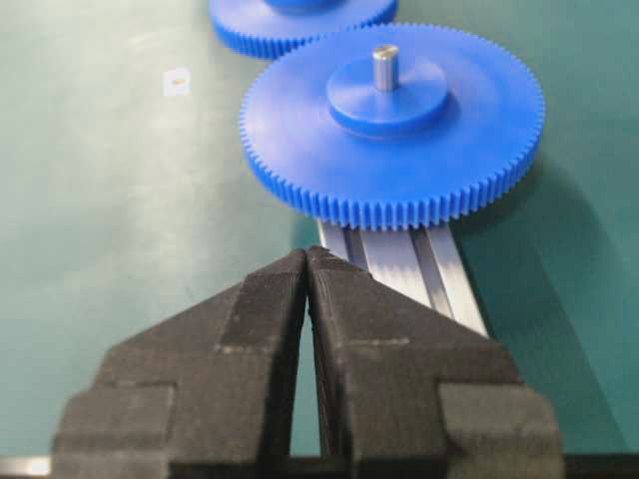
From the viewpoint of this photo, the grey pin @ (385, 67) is 12.0 inches away.
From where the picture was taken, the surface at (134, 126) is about 16.8 inches away.
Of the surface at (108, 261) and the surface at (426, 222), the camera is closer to the surface at (426, 222).
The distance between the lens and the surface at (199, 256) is 13.5 inches.
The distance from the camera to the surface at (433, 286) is 11.9 inches.
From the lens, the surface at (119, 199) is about 15.0 inches away.
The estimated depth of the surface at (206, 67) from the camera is 18.3 inches.
